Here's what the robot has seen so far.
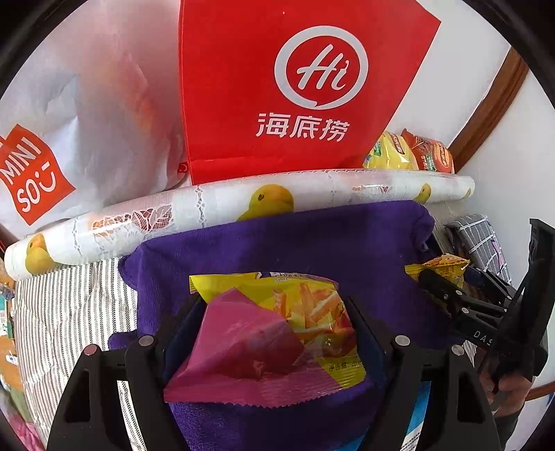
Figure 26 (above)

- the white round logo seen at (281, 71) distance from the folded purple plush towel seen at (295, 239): 0.152 m
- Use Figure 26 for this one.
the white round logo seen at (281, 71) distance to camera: 0.125 m
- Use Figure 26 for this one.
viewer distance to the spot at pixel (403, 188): 0.235 m
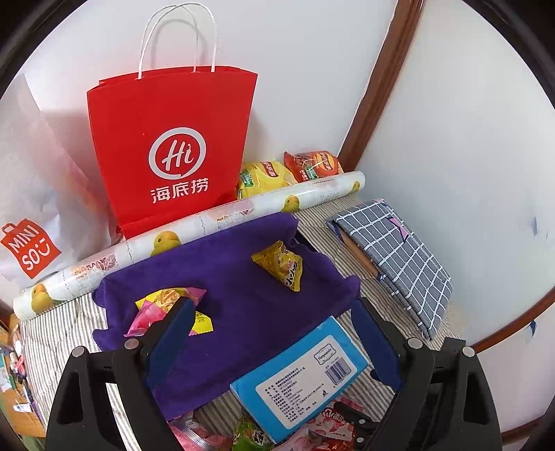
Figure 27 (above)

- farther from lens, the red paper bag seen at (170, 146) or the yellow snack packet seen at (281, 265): the yellow snack packet
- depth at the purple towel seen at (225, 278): 0.324 m
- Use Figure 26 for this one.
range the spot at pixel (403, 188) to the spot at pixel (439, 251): 0.099 m
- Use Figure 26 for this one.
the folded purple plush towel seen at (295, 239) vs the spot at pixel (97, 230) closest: the spot at pixel (97, 230)
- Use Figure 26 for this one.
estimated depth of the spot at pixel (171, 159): 0.204 m
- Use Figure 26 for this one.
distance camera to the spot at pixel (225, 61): 0.108 m
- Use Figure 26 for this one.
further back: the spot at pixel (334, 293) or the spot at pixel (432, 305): the spot at pixel (432, 305)
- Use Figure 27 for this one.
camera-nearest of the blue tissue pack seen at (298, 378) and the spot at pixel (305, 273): the blue tissue pack seen at (298, 378)
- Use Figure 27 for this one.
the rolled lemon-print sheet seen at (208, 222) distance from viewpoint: 0.324 m
